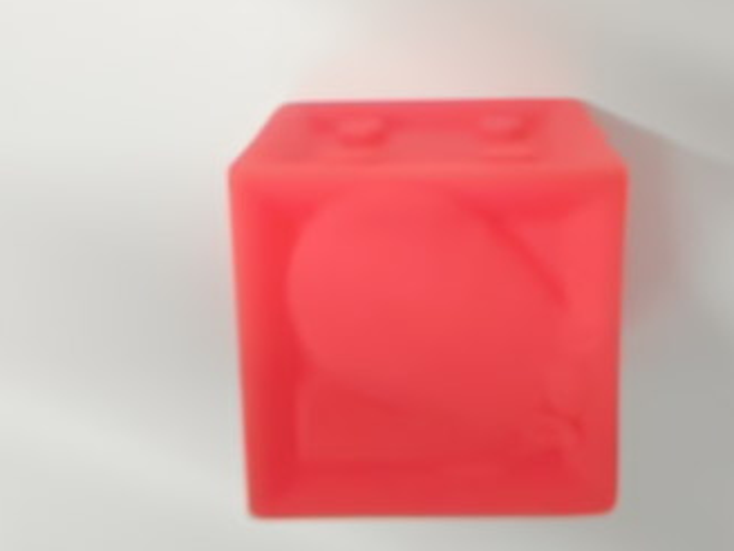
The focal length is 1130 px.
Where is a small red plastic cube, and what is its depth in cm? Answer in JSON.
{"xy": [433, 245], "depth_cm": 15.4}
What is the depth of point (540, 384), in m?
0.160
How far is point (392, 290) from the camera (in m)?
0.156
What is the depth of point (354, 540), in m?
0.225
